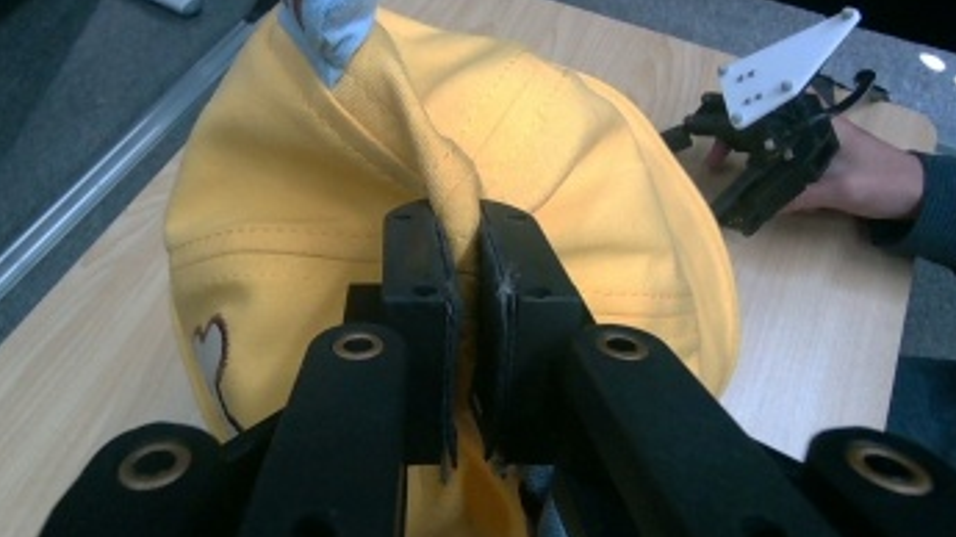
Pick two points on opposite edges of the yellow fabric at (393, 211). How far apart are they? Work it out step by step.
Actual size ≈ 14.4 cm
Edge pixels: (166, 232), (690, 185)
Apparent size = √((690 - 166)² + (232 - 185)²) = 526 px
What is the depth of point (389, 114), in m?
0.119
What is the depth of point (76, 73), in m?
1.500
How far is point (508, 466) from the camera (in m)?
0.087
